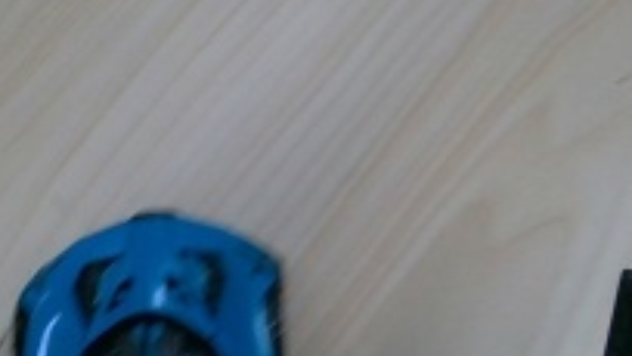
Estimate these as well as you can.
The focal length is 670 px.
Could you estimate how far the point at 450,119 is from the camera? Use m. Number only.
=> 0.213
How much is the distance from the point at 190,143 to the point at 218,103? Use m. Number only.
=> 0.016
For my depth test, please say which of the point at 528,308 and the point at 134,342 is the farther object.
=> point at 528,308
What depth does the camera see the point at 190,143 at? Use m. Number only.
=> 0.209
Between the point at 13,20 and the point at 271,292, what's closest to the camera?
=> point at 271,292
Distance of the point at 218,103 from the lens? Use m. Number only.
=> 0.216
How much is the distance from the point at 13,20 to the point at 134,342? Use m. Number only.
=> 0.140
